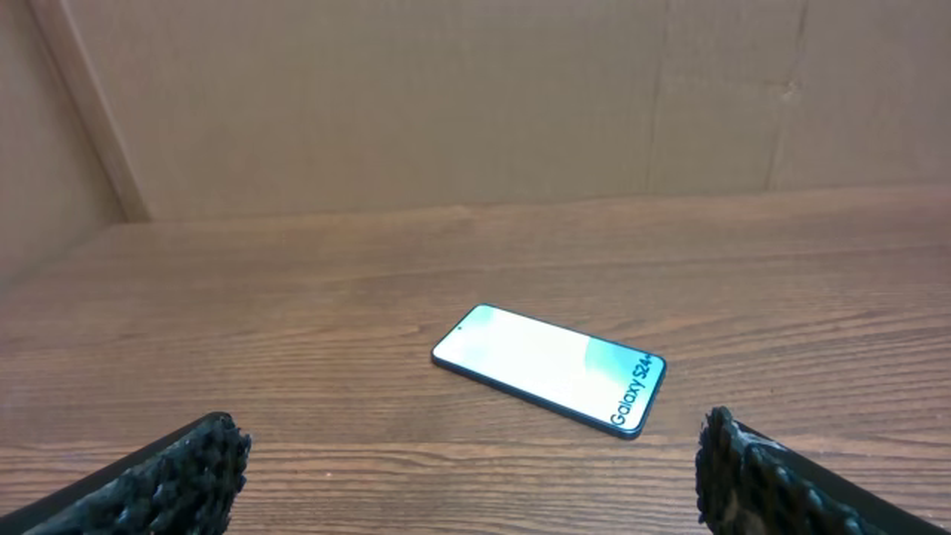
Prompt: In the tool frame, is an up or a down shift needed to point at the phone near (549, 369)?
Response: down

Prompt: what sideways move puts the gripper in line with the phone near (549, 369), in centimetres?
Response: right 5.1 cm

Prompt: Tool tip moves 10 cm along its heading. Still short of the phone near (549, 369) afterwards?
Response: yes

